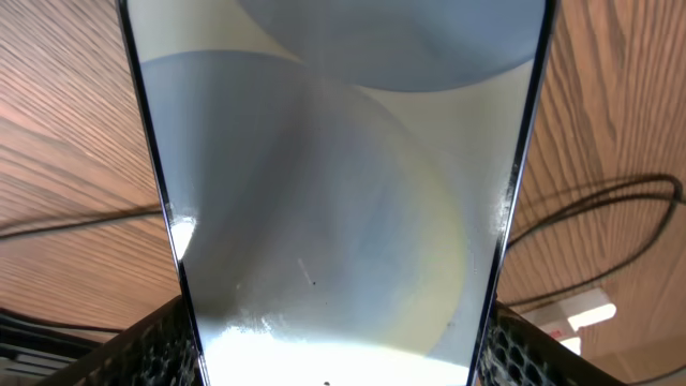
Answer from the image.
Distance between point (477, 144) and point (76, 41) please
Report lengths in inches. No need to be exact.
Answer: Around 7 inches, point to point.
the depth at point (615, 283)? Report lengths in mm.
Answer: It's 437 millimetres away.
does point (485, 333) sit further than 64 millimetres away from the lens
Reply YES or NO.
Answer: YES
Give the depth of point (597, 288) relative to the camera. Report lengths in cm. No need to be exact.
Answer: Maybe 43 centimetres.
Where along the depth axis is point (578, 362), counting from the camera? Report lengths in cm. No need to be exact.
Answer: I'd say 6 centimetres.
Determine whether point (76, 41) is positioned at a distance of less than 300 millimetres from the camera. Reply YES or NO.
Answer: YES
